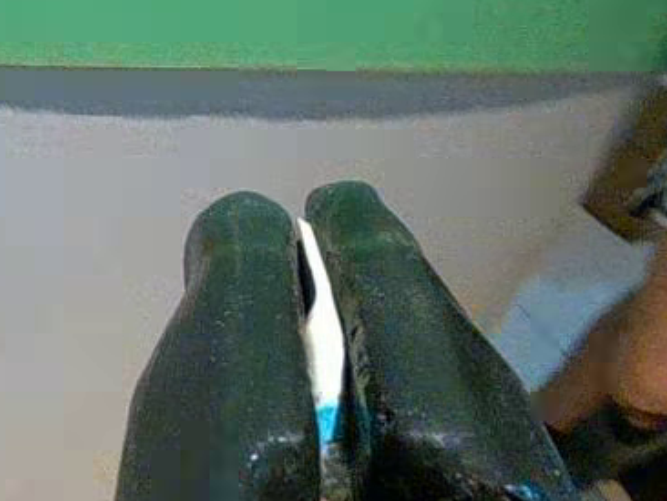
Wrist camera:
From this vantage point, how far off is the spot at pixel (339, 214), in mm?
90 mm
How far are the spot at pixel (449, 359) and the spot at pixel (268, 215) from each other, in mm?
29 mm
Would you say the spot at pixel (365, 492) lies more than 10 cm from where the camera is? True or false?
false
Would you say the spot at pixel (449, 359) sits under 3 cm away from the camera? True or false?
false
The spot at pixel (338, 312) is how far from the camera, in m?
0.078 m
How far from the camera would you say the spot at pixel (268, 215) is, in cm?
8.7 cm
